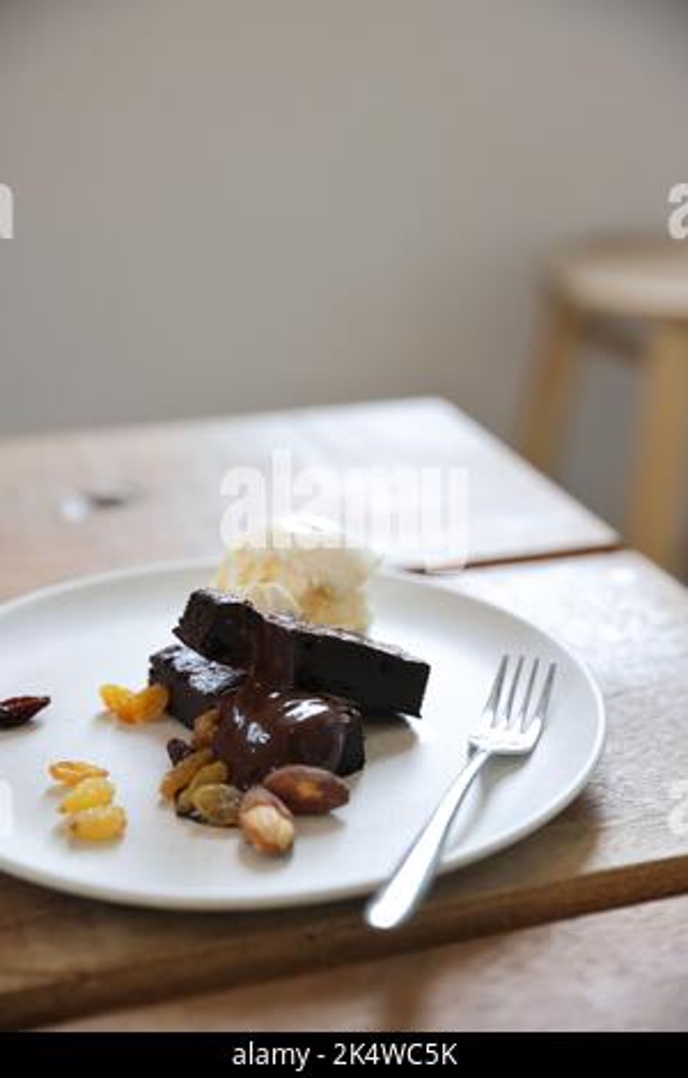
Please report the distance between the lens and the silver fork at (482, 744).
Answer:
I'd estimate 77.6 centimetres.
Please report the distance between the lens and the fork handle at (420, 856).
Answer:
I'd estimate 70.0 centimetres.
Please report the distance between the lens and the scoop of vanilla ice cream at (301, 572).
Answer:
I'd estimate 84.4 centimetres.
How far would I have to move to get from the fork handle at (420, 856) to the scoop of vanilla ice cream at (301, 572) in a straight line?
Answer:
Estimated: 17.5 centimetres.
